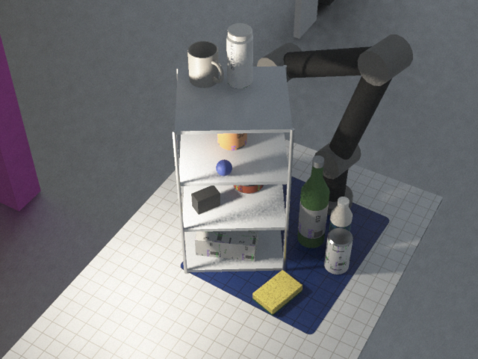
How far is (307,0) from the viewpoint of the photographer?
14.127ft

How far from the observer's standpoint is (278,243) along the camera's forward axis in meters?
2.112

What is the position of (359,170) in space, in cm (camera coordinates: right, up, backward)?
(37.3, 2.7, -233.8)

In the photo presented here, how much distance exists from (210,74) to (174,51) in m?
2.590

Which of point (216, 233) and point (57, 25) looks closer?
point (216, 233)

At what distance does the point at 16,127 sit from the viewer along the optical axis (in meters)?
3.195

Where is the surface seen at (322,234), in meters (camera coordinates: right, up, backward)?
(0.230, -0.152, -2.089)

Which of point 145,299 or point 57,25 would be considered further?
point 57,25

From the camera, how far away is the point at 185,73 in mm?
1858

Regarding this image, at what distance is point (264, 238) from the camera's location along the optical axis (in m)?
2.126

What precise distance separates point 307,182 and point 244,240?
23.2 cm

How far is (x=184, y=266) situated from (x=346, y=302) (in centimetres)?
43.7

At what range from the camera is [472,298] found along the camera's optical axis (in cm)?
307.1

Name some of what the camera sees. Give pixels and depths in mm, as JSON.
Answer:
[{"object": "ball", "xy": [224, 167], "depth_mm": 1806}, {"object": "can", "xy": [338, 250], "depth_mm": 1972}]

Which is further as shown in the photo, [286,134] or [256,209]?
[286,134]

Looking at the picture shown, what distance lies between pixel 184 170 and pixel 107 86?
236.2 cm

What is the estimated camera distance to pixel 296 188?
2.281m

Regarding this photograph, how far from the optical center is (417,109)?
3942 mm
